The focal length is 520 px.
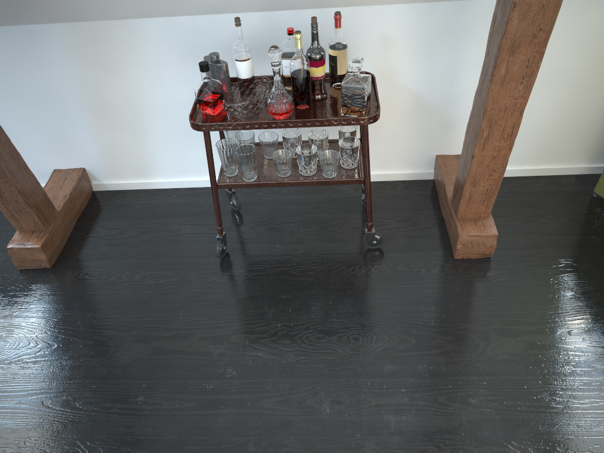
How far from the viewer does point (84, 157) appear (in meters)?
2.86

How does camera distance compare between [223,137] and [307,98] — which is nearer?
[307,98]

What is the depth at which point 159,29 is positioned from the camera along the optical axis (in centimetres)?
237

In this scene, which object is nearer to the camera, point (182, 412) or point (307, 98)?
point (182, 412)

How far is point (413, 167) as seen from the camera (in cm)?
284

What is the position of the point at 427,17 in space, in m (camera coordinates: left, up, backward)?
(-0.55, 0.92, -2.30)

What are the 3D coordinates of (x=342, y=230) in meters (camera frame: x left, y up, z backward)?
(-0.20, -0.02, -2.62)

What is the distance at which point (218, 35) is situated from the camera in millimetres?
2379

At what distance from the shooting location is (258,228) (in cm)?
267

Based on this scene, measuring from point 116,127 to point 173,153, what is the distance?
0.31m

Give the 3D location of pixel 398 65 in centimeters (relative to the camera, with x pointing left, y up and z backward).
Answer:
(-45, 76, -245)

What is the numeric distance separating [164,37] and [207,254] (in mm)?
1028

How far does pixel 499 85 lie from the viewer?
1830mm

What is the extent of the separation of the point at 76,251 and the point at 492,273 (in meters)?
2.01

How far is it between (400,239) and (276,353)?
0.86 meters

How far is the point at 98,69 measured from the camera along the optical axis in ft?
8.23

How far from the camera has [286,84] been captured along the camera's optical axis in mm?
2230

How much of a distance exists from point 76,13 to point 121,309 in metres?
1.31

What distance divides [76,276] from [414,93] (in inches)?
72.9

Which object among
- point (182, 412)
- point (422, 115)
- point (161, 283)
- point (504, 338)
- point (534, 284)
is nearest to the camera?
point (182, 412)

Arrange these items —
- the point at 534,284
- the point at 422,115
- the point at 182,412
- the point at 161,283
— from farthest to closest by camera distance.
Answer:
1. the point at 422,115
2. the point at 161,283
3. the point at 534,284
4. the point at 182,412

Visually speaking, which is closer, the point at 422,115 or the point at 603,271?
the point at 603,271

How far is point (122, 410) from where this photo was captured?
196 cm
